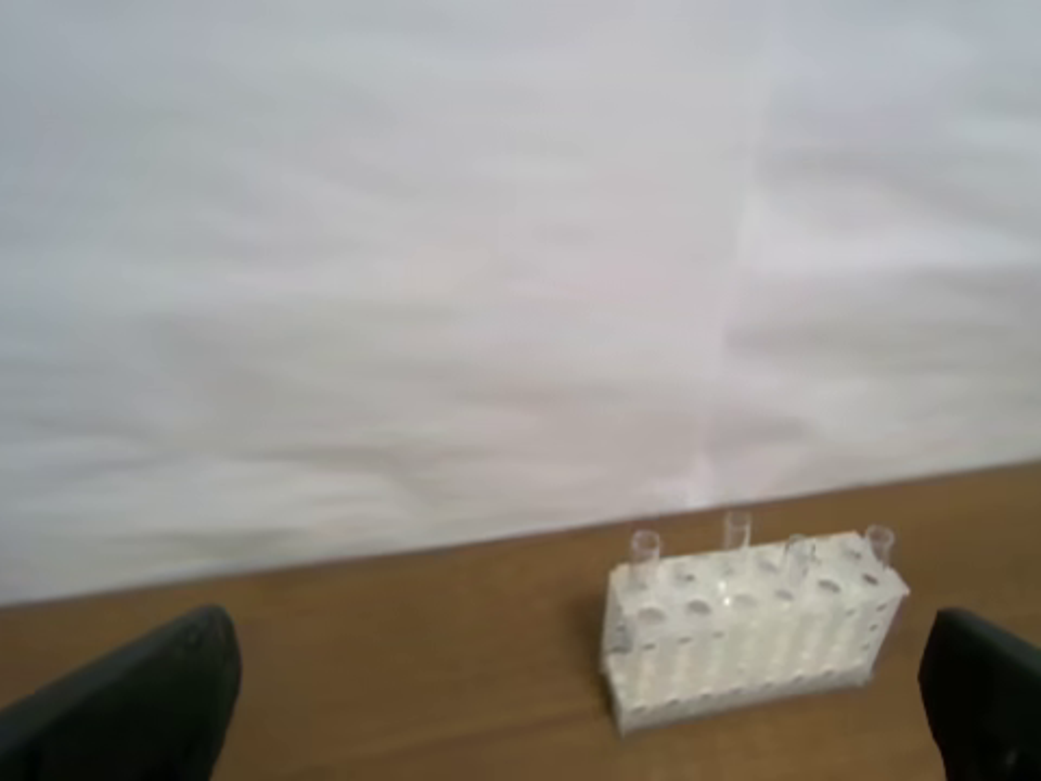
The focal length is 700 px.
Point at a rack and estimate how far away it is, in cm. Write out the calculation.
Location: (751, 630)
Opposite edges: (602, 638), (899, 576)
Size in pixels = sqrt((899 - 602)^2 + (638 - 576)^2) = 303 px
Real size: about 19.1 cm
Depth = focal length * real size / size in pixels = 700 * 19.1 / 303 = 44.1 cm
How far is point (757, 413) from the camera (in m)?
0.58
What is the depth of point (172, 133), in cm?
36.6
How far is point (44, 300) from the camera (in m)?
0.40
